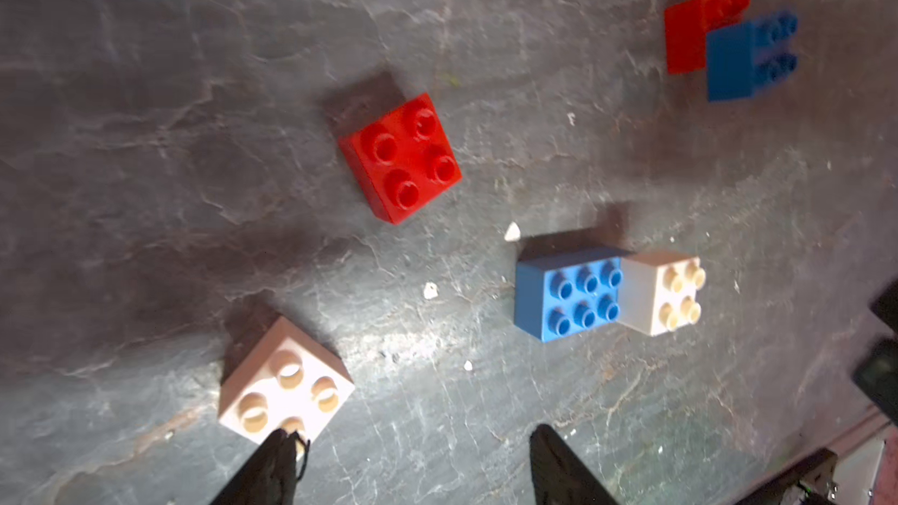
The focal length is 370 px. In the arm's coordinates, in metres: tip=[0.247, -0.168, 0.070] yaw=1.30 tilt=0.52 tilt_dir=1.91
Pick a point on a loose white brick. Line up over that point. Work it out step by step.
Loose white brick: pixel (287, 380)
Where the gripper would land: (349, 348)
Offset right in the picture ≈ -0.026 m
Offset up in the picture ≈ 0.003 m
Picture right, in the arm's axes = (cos(yaw), sin(yaw)) = (cos(1.30), sin(1.30)) = (0.267, 0.964)
Picture up, in the arm's axes = (-sin(yaw), cos(yaw)) = (-0.964, 0.267)
Move = offset right × picture right + offset up × picture up = -0.026 × (0.267, 0.964) + 0.003 × (-0.964, 0.267) = (-0.010, -0.024) m
Target = tip + move = (0.247, -0.168) + (-0.010, -0.024) = (0.237, -0.192) m
Distance to move = √((-0.010)² + (-0.024)²) = 0.026 m
Lined up to begin with (within 0.02 m)? 0.026 ≥ 0.02, so no
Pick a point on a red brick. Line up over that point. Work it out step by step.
Red brick: pixel (401, 157)
Where the gripper would land: (349, 348)
Offset right in the picture ≈ 0.015 m
Offset up in the picture ≈ 0.070 m
Picture right, in the arm's axes = (cos(yaw), sin(yaw)) = (cos(1.30), sin(1.30)) = (0.267, 0.964)
Picture up, in the arm's axes = (-sin(yaw), cos(yaw)) = (-0.964, 0.267)
Move = offset right × picture right + offset up × picture up = 0.015 × (0.267, 0.964) + 0.070 × (-0.964, 0.267) = (-0.063, 0.033) m
Target = tip + move = (0.247, -0.168) + (-0.063, 0.033) = (0.184, -0.135) m
Distance to move = √((-0.063)² + 0.033²) = 0.071 m
Lined up to begin with (within 0.02 m)? 0.071 ≥ 0.02, so no
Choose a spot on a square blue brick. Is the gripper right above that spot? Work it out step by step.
Square blue brick: pixel (745, 56)
Where the gripper would land: (349, 348)
Offset right in the picture ≈ 0.181 m
Offset up in the picture ≈ 0.115 m
Picture right, in the arm's axes = (cos(yaw), sin(yaw)) = (cos(1.30), sin(1.30)) = (0.267, 0.964)
Picture up, in the arm's axes = (-sin(yaw), cos(yaw)) = (-0.964, 0.267)
Move = offset right × picture right + offset up × picture up = 0.181 × (0.267, 0.964) + 0.115 × (-0.964, 0.267) = (-0.063, 0.205) m
Target = tip + move = (0.247, -0.168) + (-0.063, 0.205) = (0.184, 0.037) m
Distance to move = √((-0.063)² + 0.205²) = 0.214 m
Lined up (within 0.02 m)? 0.214 ≥ 0.02, so no
